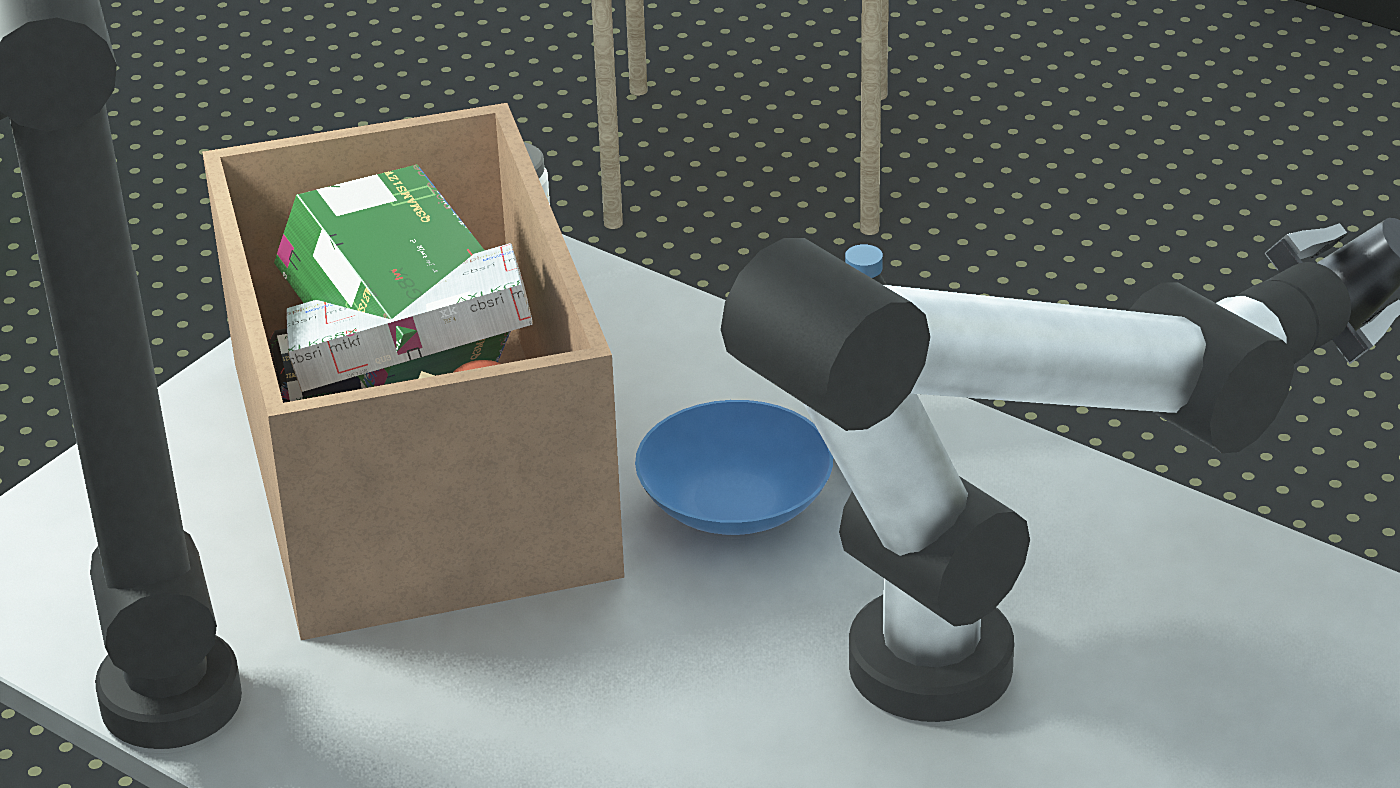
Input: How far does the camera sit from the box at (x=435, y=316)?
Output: Approx. 2.27 metres
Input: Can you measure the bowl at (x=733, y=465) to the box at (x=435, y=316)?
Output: Approx. 0.31 metres
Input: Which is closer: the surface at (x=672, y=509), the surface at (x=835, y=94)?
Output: The surface at (x=672, y=509)
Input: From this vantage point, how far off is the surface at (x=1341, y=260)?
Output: Approx. 2.40 metres
